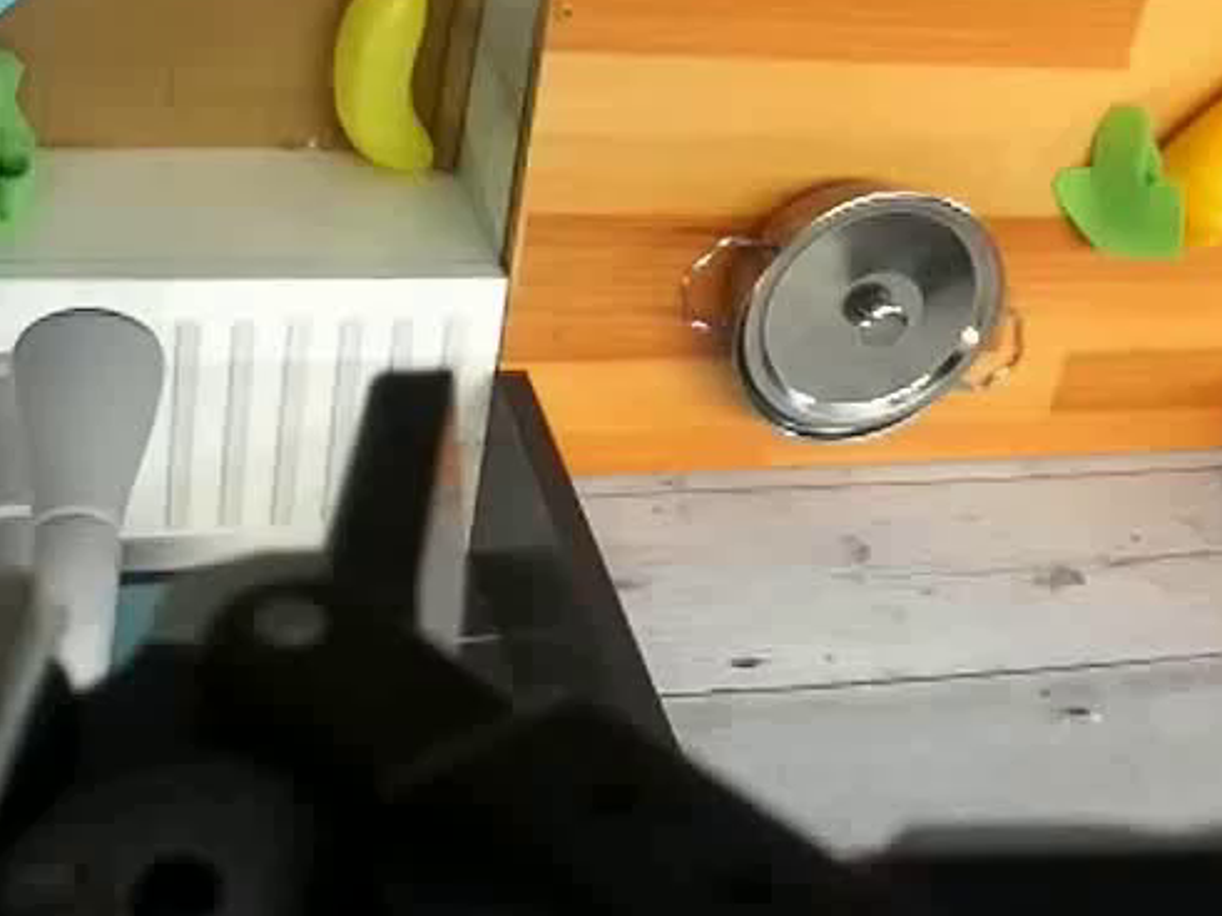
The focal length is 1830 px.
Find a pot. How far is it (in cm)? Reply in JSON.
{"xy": [857, 317], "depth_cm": 67.6}
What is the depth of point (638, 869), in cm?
8.5
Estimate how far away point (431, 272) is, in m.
0.641
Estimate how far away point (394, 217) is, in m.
0.673
